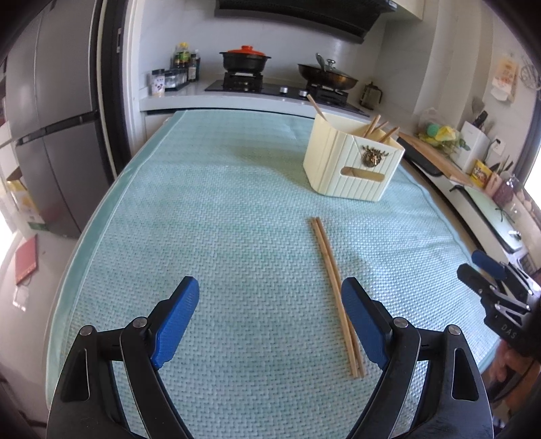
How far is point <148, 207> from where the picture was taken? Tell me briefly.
281 mm, roughly.
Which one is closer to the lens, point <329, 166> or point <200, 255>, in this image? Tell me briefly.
That would be point <200, 255>.
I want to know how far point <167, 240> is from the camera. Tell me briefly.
Looks like 245 mm.
